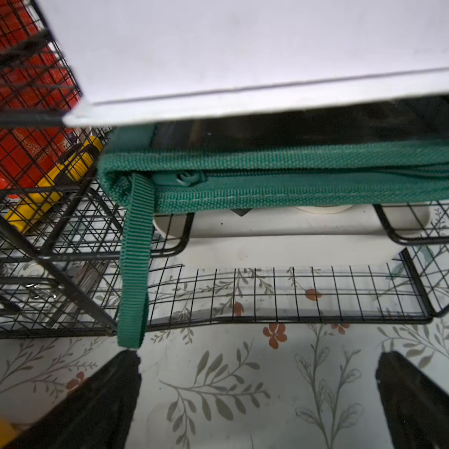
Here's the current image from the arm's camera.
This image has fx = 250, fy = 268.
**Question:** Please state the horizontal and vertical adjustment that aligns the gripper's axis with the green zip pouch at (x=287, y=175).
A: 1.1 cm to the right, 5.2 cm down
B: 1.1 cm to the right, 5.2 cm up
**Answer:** B: 1.1 cm to the right, 5.2 cm up

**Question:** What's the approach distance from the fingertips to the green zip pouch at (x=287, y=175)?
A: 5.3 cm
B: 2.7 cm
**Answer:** A: 5.3 cm

